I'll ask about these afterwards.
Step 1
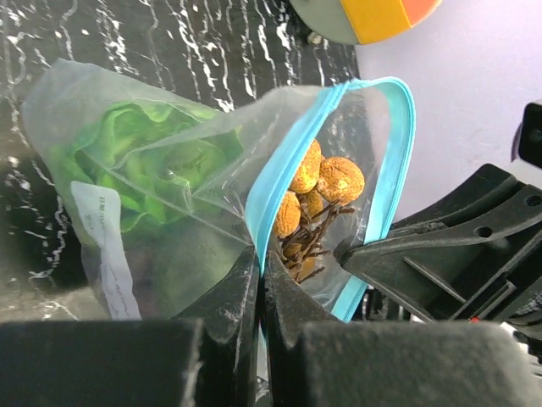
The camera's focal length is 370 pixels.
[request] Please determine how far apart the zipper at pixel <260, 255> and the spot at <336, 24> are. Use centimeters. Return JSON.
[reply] {"estimate_cm": 54.3}
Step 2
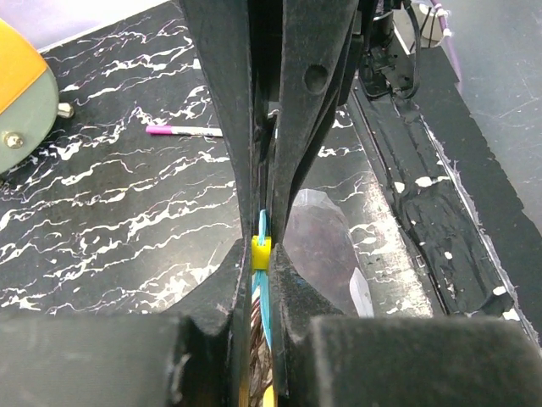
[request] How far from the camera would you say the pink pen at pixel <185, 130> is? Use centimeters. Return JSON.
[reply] {"estimate_cm": 52.4}
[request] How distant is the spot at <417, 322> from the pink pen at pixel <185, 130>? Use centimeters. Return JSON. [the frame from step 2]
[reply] {"estimate_cm": 52.2}
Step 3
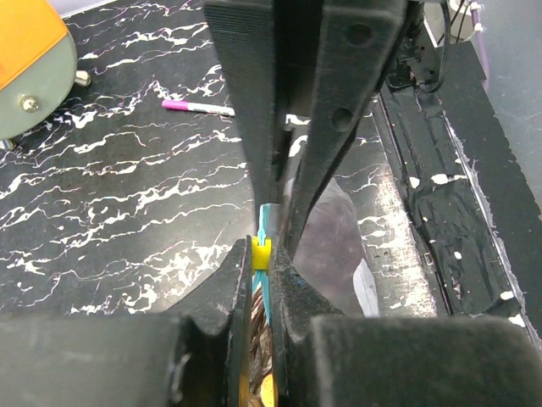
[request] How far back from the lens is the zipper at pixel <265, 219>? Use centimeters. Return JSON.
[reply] {"estimate_cm": 15.6}
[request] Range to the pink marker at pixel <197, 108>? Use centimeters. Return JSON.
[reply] {"estimate_cm": 51.9}
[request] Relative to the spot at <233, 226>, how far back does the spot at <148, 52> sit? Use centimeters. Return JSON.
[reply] {"estimate_cm": 12.9}
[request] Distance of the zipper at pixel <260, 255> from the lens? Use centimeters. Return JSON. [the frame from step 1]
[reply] {"estimate_cm": 12.3}
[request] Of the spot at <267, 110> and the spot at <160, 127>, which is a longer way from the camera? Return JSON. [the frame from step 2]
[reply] {"estimate": "spot at <160, 127>"}
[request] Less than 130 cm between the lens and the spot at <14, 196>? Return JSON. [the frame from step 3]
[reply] {"estimate": true}
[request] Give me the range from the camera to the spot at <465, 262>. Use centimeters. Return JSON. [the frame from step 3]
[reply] {"estimate_cm": 39.1}
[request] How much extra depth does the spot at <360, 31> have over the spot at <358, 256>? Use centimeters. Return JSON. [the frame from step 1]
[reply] {"estimate_cm": 36.0}
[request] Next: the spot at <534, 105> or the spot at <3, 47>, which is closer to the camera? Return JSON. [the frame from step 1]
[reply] {"estimate": "spot at <534, 105>"}
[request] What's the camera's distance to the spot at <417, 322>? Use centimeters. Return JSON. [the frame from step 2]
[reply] {"estimate_cm": 3.3}
